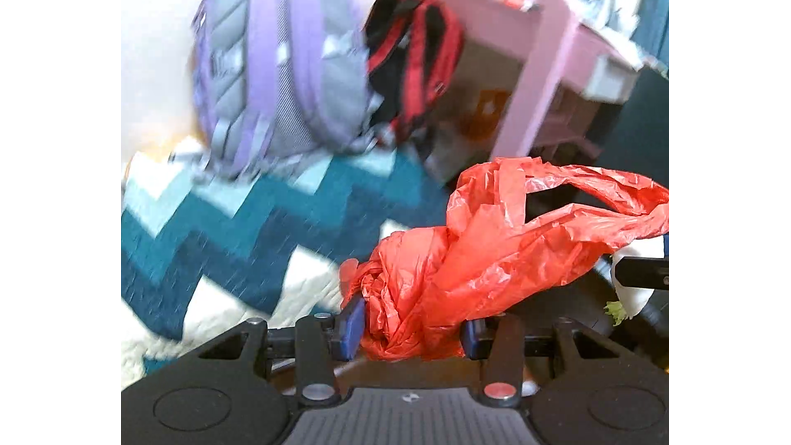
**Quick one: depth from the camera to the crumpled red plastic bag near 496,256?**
Approximately 97 mm.

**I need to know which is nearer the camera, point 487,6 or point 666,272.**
Point 666,272 is closer to the camera.

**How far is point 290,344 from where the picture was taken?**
I'd say 92 mm.

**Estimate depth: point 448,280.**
Somewhere near 102 mm.

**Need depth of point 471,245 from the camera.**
It's 101 mm away.

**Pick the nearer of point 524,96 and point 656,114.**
Going with point 656,114.

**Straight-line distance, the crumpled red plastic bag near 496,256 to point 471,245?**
Close to 9 mm.

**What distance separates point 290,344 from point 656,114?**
Estimated: 430 mm.

